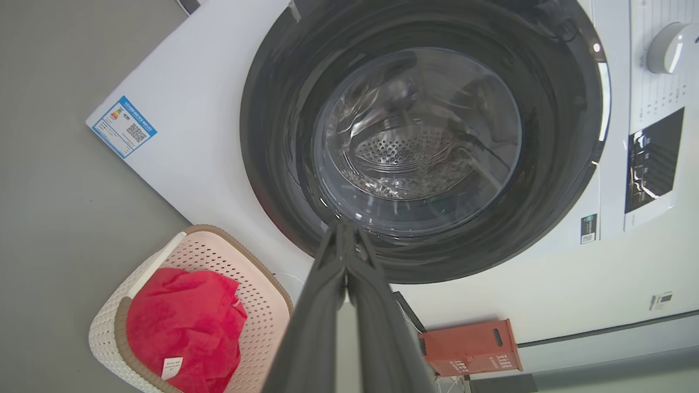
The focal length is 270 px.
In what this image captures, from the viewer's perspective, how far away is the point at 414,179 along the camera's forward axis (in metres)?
0.437

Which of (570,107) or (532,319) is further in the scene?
(532,319)

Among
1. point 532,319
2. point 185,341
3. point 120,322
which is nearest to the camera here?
point 120,322

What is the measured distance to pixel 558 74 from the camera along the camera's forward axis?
0.277m

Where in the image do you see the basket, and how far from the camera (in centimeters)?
[257,295], 49.9 centimeters

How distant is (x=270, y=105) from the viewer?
33.3 cm

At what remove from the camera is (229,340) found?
0.432m

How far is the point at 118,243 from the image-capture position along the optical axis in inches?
16.03

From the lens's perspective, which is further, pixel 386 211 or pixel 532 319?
pixel 532 319

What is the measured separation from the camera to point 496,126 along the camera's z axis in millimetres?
348

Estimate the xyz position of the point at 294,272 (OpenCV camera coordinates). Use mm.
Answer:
(-112, 179, 562)

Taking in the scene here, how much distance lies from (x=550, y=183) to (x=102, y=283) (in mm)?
649

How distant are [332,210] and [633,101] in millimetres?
423

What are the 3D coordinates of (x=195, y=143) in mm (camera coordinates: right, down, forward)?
(-231, -70, 401)

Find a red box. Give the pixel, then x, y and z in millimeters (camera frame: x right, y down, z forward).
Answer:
(469, 346), at (562, 721, 1178)

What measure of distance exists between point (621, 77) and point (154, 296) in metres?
0.683

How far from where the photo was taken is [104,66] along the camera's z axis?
47.9 cm

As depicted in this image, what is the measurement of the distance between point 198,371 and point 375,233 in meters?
0.338

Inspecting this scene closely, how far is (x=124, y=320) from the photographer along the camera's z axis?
26.9 cm
